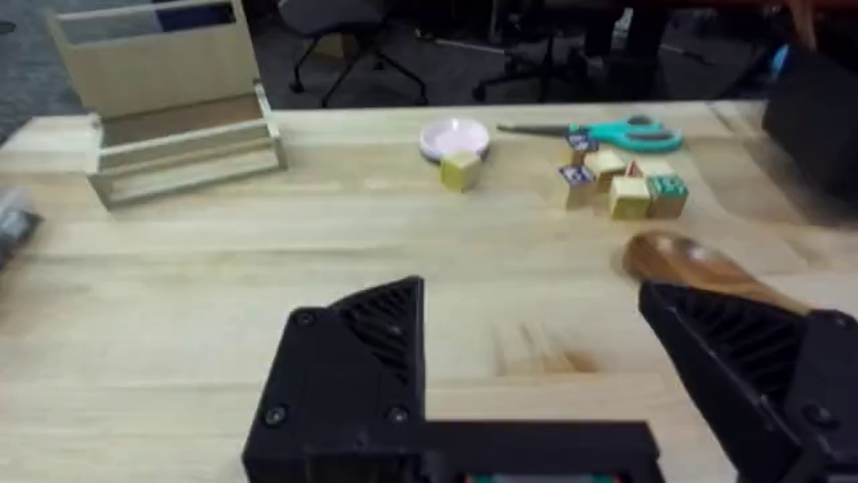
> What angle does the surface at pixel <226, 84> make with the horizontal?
82 degrees
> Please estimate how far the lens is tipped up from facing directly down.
48 degrees
